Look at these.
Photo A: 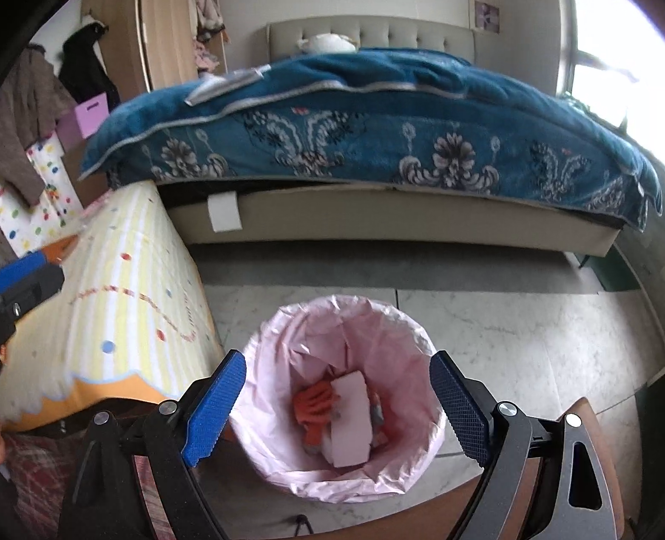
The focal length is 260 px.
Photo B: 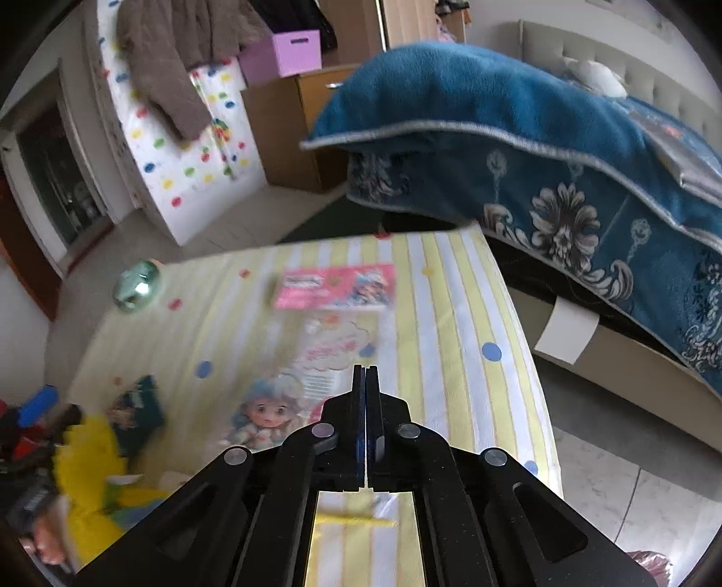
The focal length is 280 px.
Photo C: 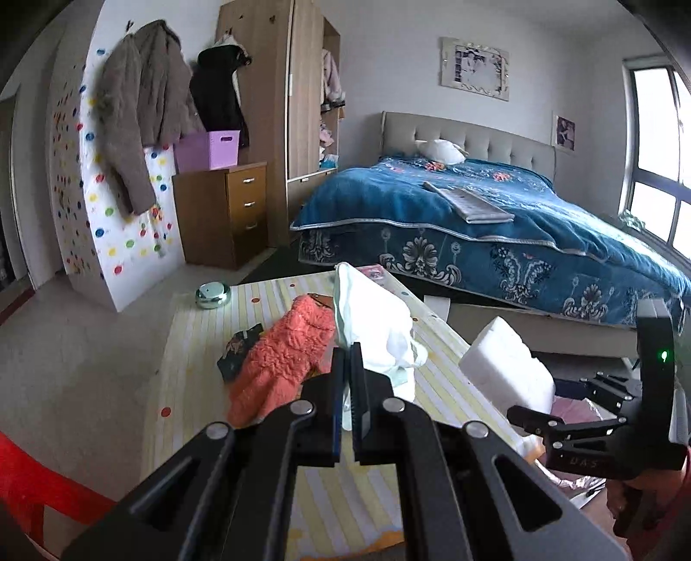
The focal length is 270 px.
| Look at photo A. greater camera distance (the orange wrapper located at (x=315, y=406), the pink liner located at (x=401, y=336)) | orange wrapper |
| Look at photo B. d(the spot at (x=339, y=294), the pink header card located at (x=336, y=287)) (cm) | 0.8 |
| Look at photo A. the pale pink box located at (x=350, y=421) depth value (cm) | 37.4 |
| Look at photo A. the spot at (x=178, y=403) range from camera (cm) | 6.7 |
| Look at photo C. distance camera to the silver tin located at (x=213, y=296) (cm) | 41.1 |
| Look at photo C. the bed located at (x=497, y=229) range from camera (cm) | 55.3 |
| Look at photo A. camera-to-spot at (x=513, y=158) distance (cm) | 41.2 |
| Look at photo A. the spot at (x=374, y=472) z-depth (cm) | 21.7 |
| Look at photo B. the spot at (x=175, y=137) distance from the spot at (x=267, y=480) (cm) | 134.6 |
